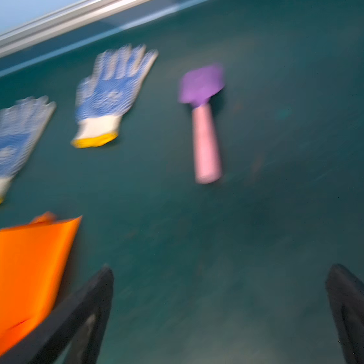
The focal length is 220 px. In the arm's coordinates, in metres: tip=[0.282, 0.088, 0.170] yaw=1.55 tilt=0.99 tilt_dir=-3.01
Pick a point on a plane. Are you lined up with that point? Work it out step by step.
Plane: at (18, 284)
Where the gripper would land if lowered straight down: (247, 283)
Error right in the picture: about -0.278 m
Error up in the picture: about 0.001 m
Picture right, in the arm's axes = (cos(yaw), sin(yaw)) = (cos(1.55), sin(1.55)) = (0.021, 1.000)
Picture up, in the arm's axes = (-sin(yaw), cos(yaw)) = (-1.000, 0.021)
Move = error right * picture right + error up * picture up = -0.278 * (0.021, 1.000) + 0.001 * (-1.000, 0.021) = (-0.007, -0.278) m
Goal = tip + move = (0.282, 0.088) + (-0.007, -0.278) = (0.275, -0.190) m
Length of the move = sqrt((-0.007)^2 + (-0.278)^2) = 0.278 m
Lined up (within 0.02 m)? 0.278 >= 0.02, so no
